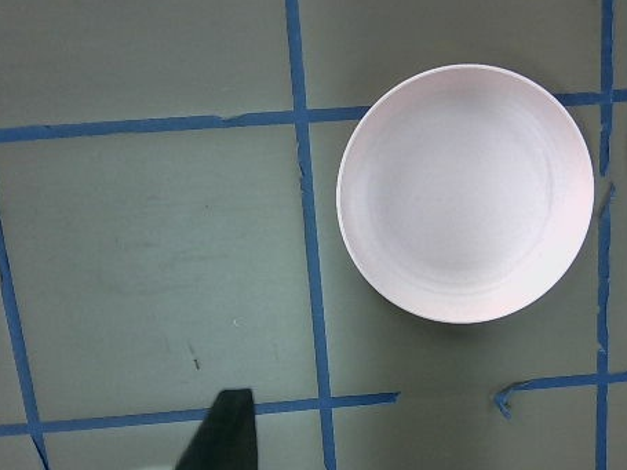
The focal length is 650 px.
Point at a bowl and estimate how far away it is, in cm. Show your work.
Pixel: (467, 186)
Edges: (465, 65), (465, 323)
Size in the image = 323 - 65 = 258 px
Physical size ~ 19.6 cm
Distance from the camera = focal length * physical size / size in the image = 650 * 19.6 / 258 = 49.4 cm
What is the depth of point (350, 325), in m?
0.530
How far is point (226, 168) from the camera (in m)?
0.496
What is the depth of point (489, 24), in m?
0.490
